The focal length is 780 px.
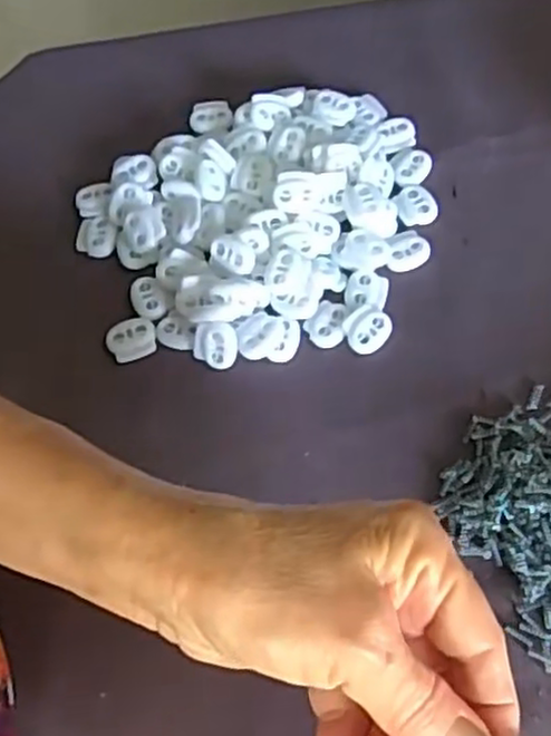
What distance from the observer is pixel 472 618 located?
0.223 m

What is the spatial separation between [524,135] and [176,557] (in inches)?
11.53

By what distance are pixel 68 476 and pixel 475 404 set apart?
0.589 feet

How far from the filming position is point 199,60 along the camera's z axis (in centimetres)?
42.7

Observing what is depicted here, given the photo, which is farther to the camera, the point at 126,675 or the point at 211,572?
the point at 126,675

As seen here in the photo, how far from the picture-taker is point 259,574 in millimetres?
203

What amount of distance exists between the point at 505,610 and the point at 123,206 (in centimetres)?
24.9

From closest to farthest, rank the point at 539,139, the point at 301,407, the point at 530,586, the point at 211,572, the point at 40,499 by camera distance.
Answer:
the point at 211,572 → the point at 40,499 → the point at 530,586 → the point at 301,407 → the point at 539,139

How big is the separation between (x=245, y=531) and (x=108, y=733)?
139mm

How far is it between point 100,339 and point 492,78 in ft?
0.790

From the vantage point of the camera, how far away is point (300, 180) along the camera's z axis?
0.361m

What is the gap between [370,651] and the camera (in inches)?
7.84

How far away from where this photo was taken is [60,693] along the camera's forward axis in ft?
1.004

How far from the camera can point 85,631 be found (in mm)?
309

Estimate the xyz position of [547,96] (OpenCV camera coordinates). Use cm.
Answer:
(14.2, -14.3, 39.3)

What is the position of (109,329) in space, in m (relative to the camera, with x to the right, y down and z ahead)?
(-0.074, -0.018, 0.361)

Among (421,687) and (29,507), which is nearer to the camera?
(421,687)

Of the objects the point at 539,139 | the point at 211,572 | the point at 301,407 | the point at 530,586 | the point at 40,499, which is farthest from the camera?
the point at 539,139

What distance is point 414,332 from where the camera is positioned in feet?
1.146

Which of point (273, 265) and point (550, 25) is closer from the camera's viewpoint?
point (273, 265)

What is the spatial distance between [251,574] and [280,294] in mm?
170

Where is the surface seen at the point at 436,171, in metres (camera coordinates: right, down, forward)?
(0.081, -0.099, 0.382)

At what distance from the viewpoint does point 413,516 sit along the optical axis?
8.83 inches
